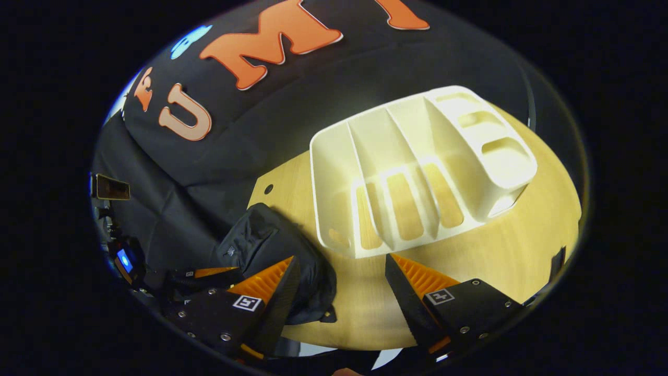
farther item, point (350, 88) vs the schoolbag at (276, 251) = Point (350, 88).
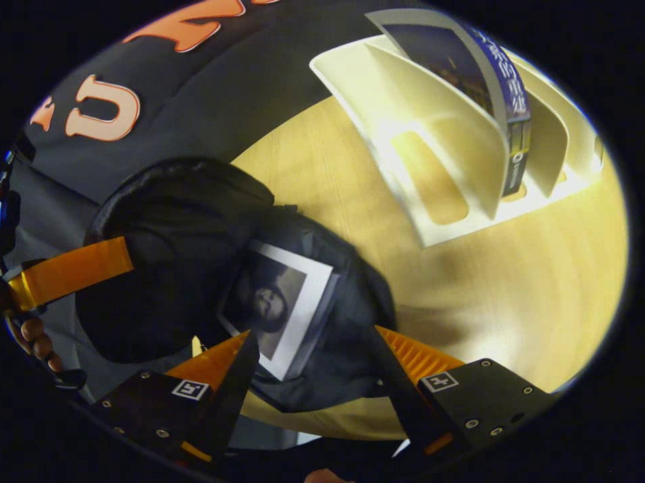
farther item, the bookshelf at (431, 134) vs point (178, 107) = Point (178, 107).
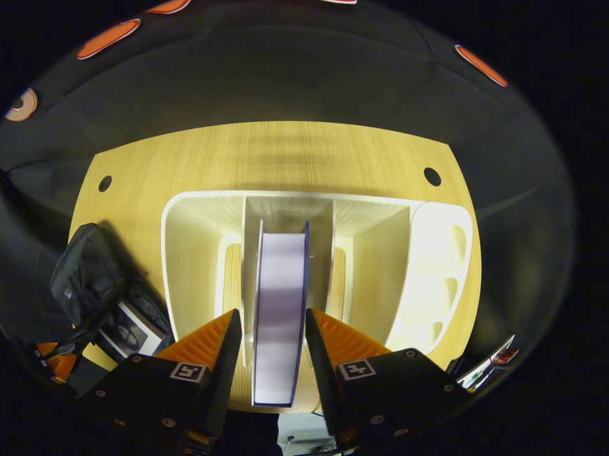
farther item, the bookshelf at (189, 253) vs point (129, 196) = Point (129, 196).
